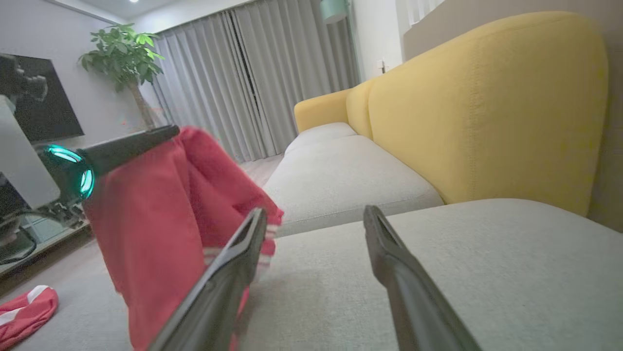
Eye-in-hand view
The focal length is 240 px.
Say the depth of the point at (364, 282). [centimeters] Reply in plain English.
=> About 29 cm from the camera.
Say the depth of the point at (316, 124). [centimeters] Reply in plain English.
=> About 277 cm from the camera.
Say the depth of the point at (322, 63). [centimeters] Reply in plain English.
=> About 332 cm from the camera.
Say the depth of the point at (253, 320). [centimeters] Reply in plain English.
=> About 27 cm from the camera.
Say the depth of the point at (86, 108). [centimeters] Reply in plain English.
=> About 242 cm from the camera.
